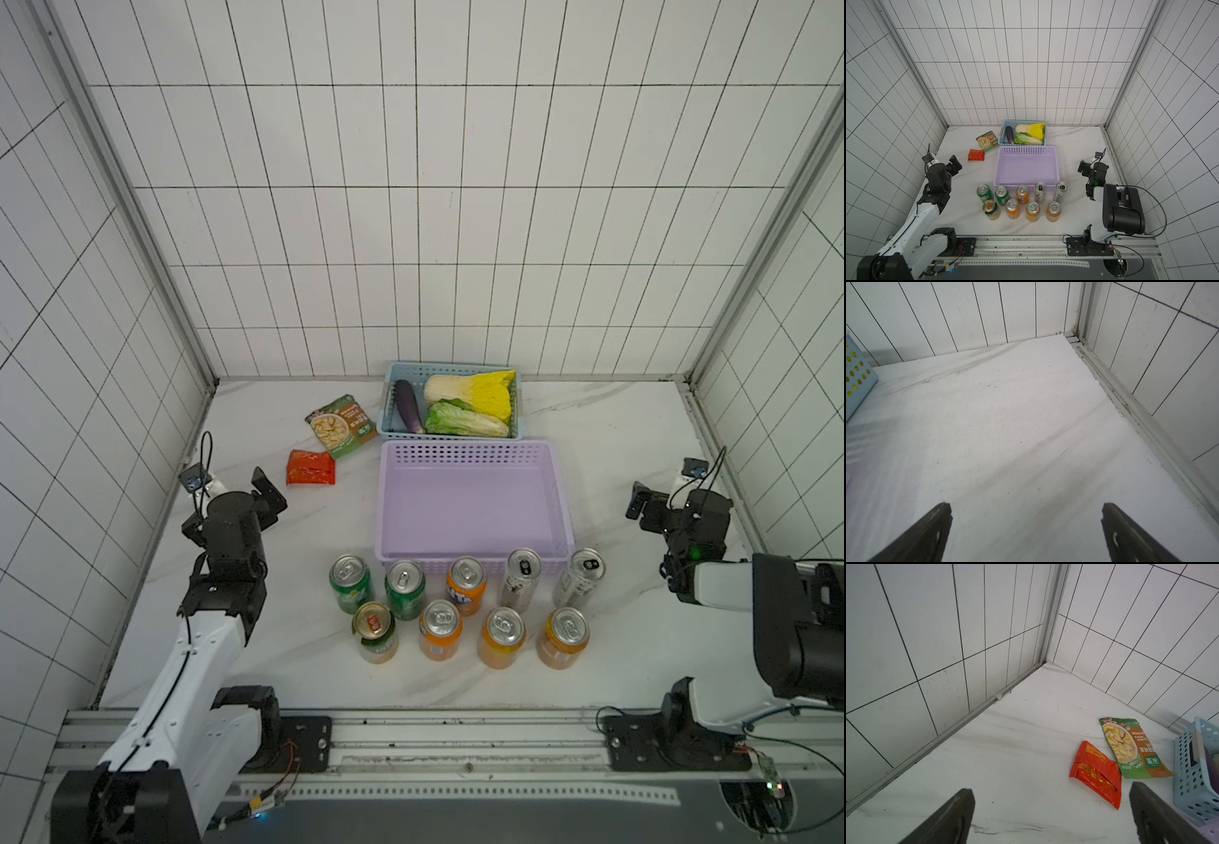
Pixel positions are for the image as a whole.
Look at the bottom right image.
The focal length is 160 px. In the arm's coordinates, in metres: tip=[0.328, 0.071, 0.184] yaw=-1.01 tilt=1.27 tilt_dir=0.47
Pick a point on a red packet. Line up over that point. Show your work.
Red packet: pixel (1097, 774)
Spot straight below the gripper: (1007, 837)
Error right in the picture ≈ 0.143 m
Error up in the picture ≈ 0.084 m
Picture right, in the arm's axes = (cos(yaw), sin(yaw)) = (cos(-1.01), sin(-1.01)) = (0.532, -0.847)
Picture up, in the arm's axes = (-sin(yaw), cos(yaw)) = (0.847, 0.532)
Move = error right × picture right + error up × picture up = 0.143 × (0.532, -0.847) + 0.084 × (0.847, 0.532) = (0.147, -0.076) m
Target = tip + move = (0.328, 0.071) + (0.147, -0.076) = (0.475, -0.005) m
Distance to move = √(0.147² + (-0.076)²) = 0.165 m
Lined up before moving (within 0.02 m)? 0.165 ≥ 0.02, so no
